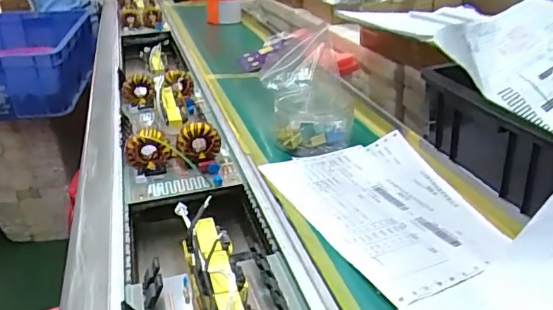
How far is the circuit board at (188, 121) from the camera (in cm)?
66.1
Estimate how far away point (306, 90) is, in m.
0.559
